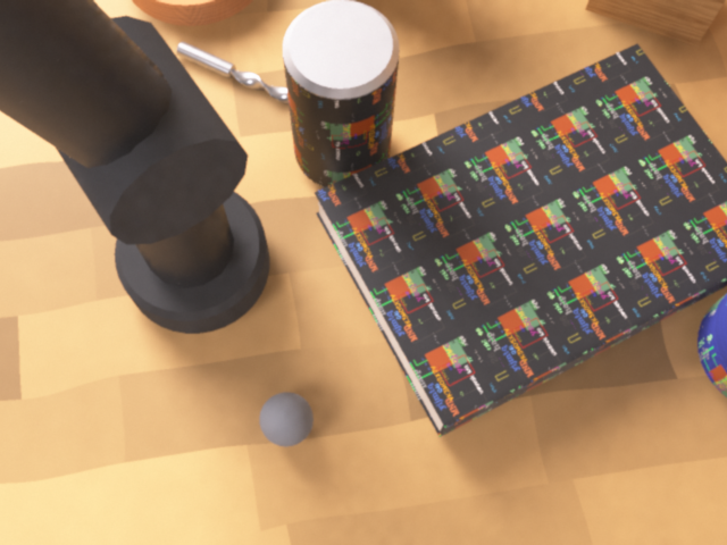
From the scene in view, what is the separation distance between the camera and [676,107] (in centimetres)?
57.8

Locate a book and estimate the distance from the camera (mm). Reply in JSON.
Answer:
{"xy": [543, 234], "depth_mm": 544}

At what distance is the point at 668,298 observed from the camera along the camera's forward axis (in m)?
0.530

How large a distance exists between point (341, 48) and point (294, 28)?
0.096 ft

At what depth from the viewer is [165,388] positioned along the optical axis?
1.763ft

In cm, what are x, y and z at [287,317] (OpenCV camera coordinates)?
(-4.8, 2.9, 55.5)

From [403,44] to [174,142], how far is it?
309 mm

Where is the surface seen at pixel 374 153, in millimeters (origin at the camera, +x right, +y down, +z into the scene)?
(7, -75, 551)

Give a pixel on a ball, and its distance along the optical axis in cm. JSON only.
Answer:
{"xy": [286, 419], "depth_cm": 50.0}

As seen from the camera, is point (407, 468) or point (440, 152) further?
point (440, 152)

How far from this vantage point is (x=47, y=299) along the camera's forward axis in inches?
21.93

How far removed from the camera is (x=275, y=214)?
1.907 feet

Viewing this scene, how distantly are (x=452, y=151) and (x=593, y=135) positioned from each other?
3.67 inches

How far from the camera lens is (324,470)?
0.521 metres

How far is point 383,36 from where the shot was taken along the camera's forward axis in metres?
0.487

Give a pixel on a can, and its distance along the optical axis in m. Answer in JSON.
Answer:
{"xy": [340, 89], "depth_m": 0.475}

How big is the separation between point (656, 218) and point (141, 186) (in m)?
0.332

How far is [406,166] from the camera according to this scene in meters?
0.559
